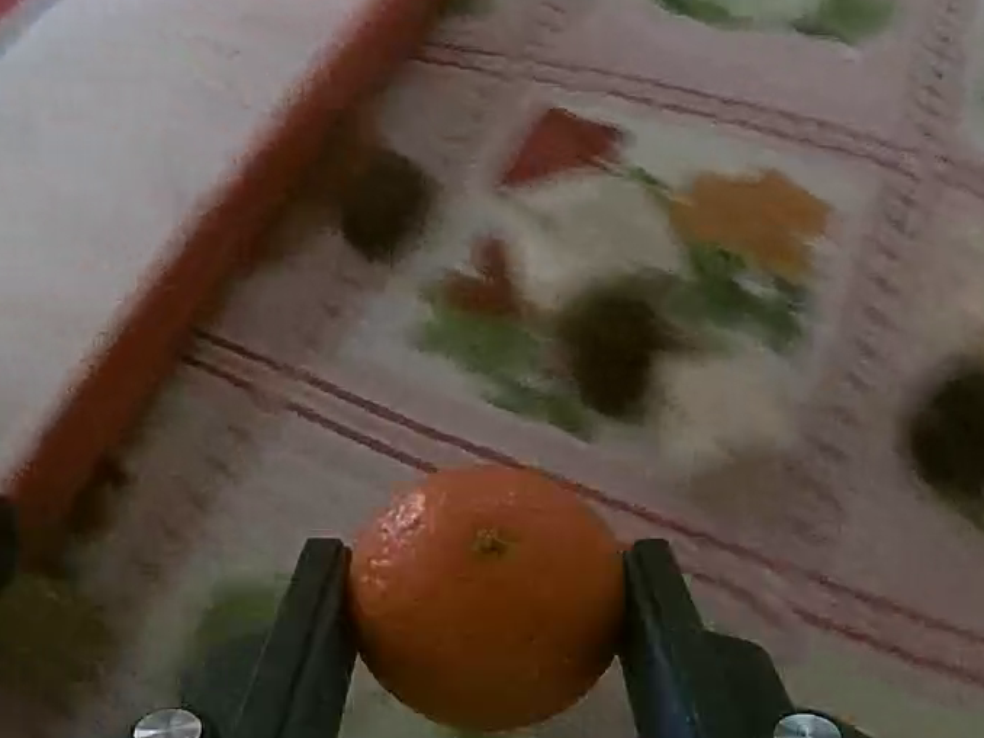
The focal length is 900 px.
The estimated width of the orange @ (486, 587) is 34 millimeters.
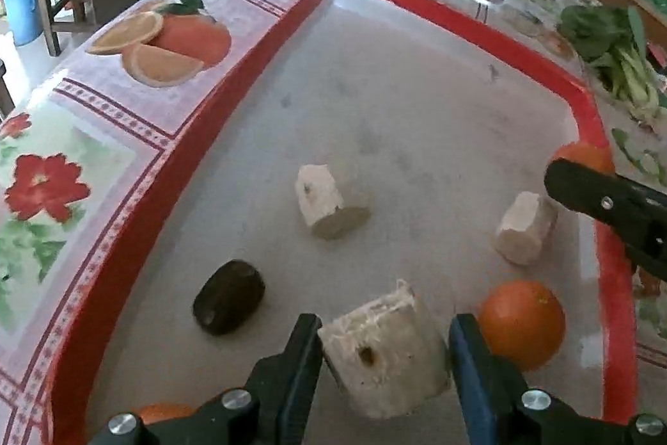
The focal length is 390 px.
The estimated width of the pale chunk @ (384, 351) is 29 millimeters.
